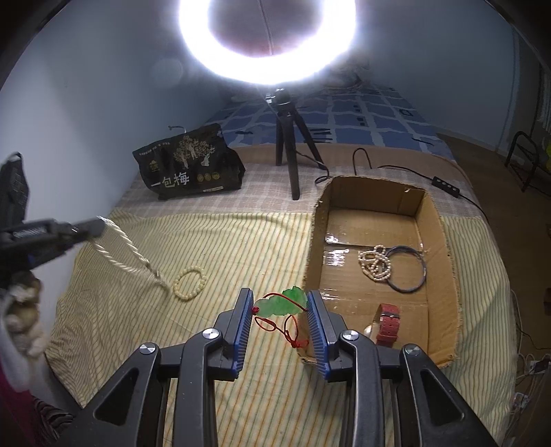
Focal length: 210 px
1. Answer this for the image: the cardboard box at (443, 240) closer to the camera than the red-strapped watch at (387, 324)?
Nope.
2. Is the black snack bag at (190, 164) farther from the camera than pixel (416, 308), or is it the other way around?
The black snack bag at (190, 164) is further away.
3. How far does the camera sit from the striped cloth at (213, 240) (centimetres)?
It's 35.7 centimetres away.
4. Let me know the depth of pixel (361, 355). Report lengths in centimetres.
Somewhere near 6.7 centimetres.
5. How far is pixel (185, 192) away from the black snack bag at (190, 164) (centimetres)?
Best guess: 7.1 centimetres.
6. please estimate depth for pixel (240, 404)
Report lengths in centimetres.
Somewhere near 19.3 centimetres.
